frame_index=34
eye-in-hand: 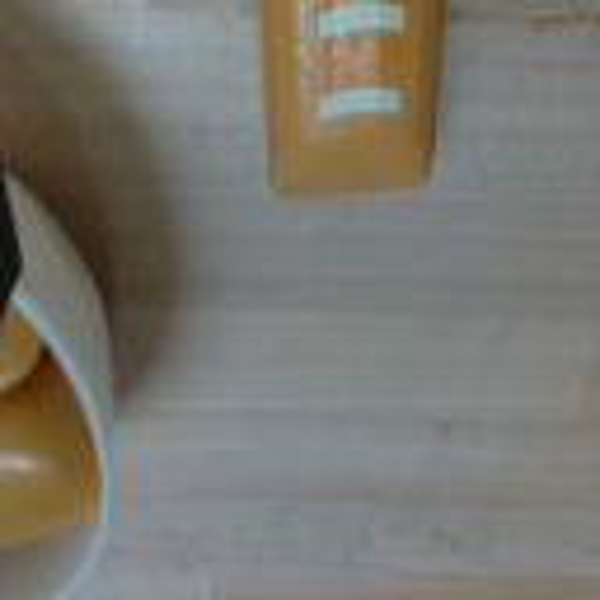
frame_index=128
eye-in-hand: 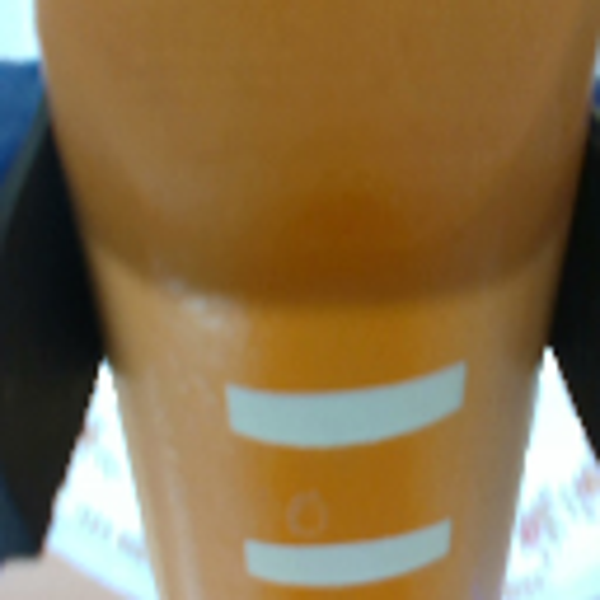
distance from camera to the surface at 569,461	17 centimeters.
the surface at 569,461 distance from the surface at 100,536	16 centimeters.
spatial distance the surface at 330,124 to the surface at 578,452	14 centimeters.
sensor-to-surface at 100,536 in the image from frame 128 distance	21 centimeters.
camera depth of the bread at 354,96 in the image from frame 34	14 centimeters.
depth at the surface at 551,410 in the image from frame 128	17 centimeters.
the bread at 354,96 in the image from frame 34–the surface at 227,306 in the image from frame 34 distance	8 centimeters.
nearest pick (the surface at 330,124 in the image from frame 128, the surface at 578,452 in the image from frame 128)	The surface at 330,124 in the image from frame 128.
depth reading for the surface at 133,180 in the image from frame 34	18 centimeters.
